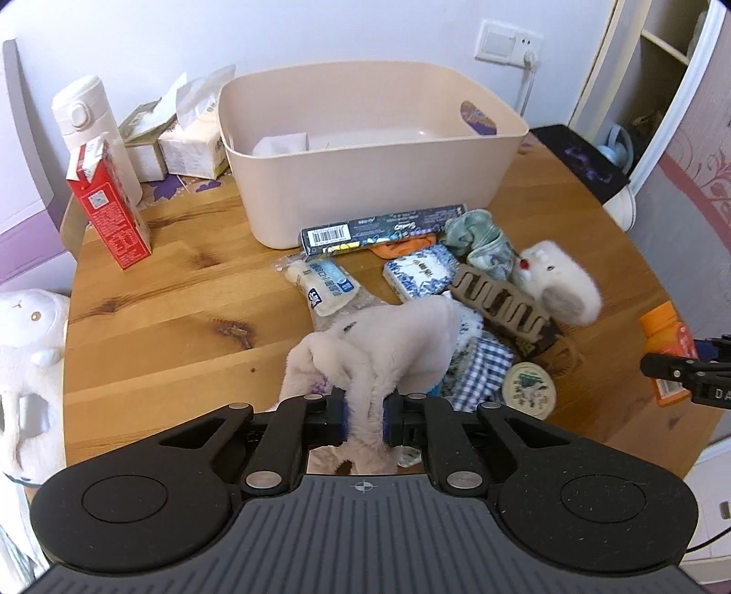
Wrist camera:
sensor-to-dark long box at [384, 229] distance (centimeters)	28
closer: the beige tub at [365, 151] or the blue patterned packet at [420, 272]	beige tub
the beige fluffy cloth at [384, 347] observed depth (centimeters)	12
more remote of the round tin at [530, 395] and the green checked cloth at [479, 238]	green checked cloth
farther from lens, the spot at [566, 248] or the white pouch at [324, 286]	spot at [566, 248]
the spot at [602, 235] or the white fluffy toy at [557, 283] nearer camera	white fluffy toy at [557, 283]
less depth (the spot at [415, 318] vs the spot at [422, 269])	spot at [415, 318]
